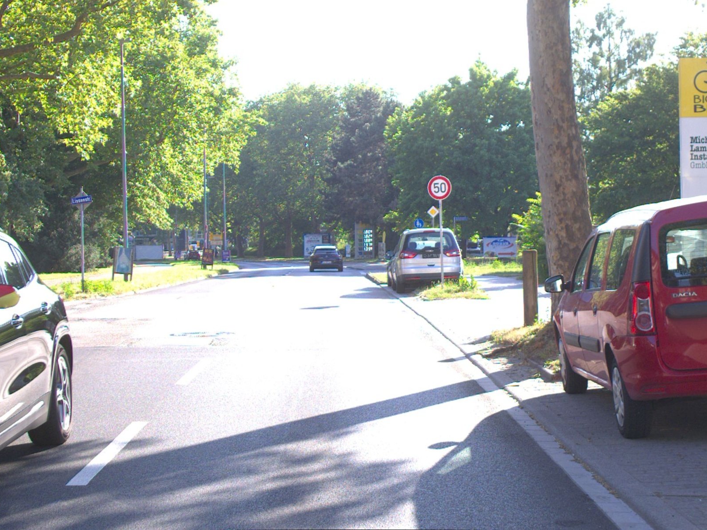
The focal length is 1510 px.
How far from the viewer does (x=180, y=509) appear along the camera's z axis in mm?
8204

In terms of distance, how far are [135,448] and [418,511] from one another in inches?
113

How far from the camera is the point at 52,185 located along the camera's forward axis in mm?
65170

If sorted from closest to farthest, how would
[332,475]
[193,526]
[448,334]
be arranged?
[193,526] < [332,475] < [448,334]

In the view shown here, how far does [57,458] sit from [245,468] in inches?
55.5

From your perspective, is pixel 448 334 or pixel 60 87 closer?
pixel 448 334

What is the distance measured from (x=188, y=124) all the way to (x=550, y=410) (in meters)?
59.8

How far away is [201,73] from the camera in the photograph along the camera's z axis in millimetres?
70924

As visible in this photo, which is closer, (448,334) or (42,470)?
(42,470)

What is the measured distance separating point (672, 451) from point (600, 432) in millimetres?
1045

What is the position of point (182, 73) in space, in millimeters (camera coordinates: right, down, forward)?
(-7860, -8747, 69524)

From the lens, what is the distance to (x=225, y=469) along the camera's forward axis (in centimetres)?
951

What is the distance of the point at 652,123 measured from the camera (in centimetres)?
6951

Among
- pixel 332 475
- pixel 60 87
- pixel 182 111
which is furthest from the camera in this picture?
pixel 182 111

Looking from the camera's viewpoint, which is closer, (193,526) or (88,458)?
(193,526)

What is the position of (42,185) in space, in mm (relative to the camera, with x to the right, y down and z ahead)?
(-13218, -3360, 64312)

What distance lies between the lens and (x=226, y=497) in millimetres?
8551

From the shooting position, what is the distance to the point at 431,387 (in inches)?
571

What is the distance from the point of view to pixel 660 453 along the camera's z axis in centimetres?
1007

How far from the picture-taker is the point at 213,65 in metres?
72.8

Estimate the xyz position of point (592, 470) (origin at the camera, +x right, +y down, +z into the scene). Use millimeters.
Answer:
(1510, 1289, 9563)

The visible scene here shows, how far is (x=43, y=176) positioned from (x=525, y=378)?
53.5 metres

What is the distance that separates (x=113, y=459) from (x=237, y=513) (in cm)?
215
